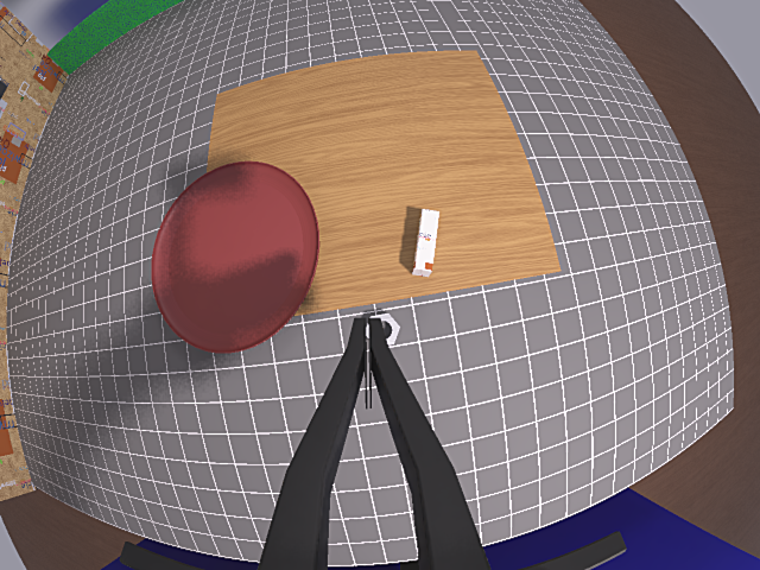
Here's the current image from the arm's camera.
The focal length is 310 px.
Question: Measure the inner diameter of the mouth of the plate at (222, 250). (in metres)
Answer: 0.19

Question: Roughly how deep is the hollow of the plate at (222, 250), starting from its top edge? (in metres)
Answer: 0.01

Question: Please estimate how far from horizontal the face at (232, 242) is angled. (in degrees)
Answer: 0

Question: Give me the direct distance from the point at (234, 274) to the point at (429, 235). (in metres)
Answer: 0.18

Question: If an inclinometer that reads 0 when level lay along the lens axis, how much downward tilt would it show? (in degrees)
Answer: 81

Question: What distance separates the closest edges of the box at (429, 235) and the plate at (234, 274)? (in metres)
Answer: 0.08

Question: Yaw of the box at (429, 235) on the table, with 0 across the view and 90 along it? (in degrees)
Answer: 81

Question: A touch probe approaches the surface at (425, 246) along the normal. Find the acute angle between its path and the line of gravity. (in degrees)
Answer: 0

